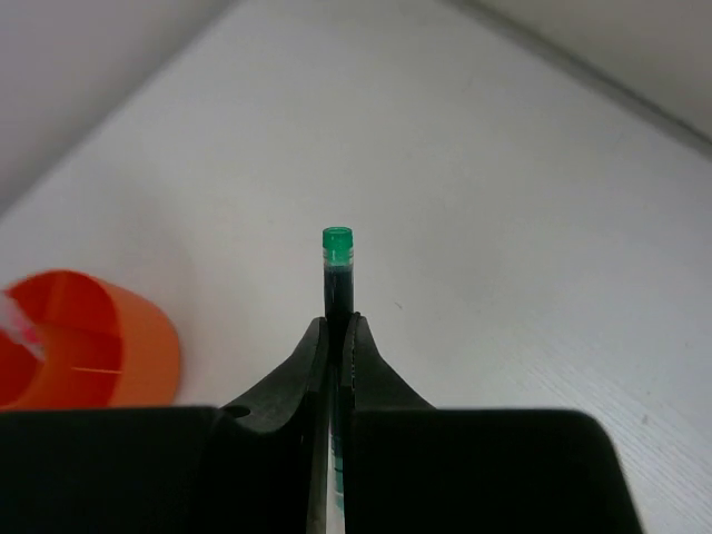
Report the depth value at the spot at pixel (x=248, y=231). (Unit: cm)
Close to 41 cm.
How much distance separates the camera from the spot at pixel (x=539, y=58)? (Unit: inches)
16 in.
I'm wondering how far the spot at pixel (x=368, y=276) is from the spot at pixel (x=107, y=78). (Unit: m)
About 0.39 m.
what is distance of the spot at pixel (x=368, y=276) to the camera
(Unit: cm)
Close to 38 cm.
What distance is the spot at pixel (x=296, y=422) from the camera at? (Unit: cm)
It's about 6 cm away.
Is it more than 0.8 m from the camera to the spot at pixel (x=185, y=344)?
Nope.
